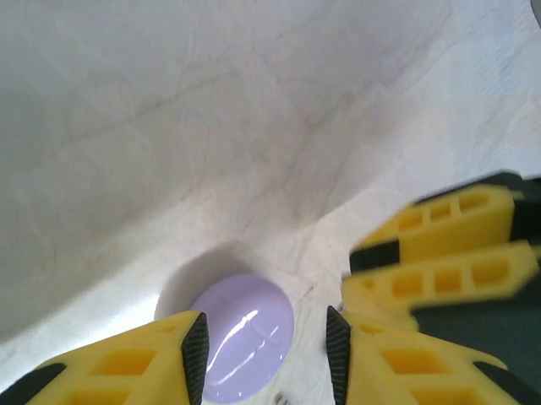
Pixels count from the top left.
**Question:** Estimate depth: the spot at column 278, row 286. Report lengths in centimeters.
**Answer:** about 14.3 centimeters

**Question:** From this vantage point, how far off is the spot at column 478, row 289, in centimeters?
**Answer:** about 8.9 centimeters

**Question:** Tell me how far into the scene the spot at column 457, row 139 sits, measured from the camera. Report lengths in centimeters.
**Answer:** about 25.8 centimeters

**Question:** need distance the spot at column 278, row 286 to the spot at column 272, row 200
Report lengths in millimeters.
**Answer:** about 37 millimeters

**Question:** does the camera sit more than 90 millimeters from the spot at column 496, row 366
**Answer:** nope

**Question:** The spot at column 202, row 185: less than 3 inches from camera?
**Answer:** nope

